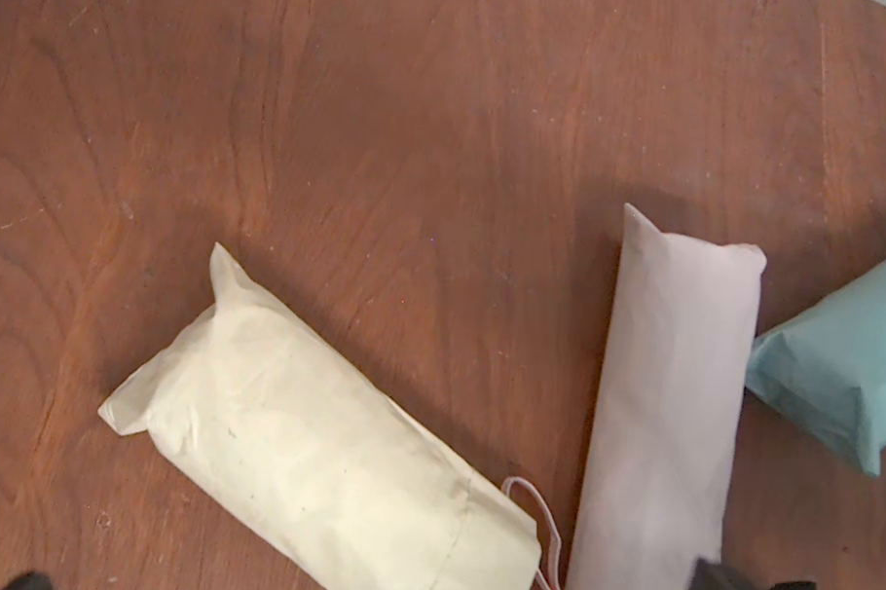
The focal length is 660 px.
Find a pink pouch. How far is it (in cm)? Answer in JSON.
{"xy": [656, 483], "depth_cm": 27.9}
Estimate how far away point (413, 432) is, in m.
0.259
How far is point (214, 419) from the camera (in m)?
0.235
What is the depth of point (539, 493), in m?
0.304
